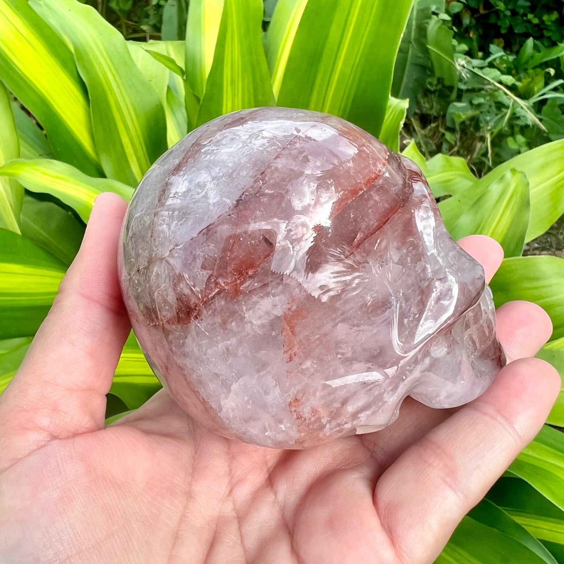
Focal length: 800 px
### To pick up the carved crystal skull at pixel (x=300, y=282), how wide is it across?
approximately 81 mm

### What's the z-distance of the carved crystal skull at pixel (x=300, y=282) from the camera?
approximately 190 mm

